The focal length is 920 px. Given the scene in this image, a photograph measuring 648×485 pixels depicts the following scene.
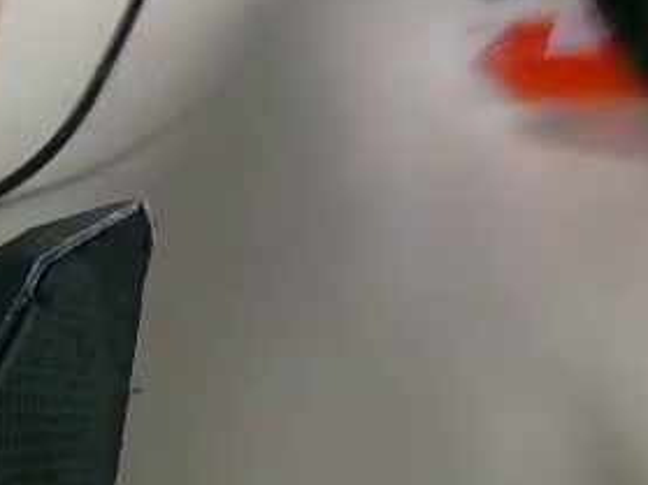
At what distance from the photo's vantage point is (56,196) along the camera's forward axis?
29.7 cm

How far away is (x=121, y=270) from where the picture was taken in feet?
0.30

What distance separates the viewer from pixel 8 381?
0.07 m

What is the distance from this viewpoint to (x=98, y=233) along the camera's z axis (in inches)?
3.43

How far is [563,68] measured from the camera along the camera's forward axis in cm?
26.9

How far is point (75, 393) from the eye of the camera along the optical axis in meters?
0.08

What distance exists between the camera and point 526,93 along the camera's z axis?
28.2 centimetres

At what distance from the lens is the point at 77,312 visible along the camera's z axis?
0.08 meters

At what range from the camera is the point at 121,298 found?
0.301 feet
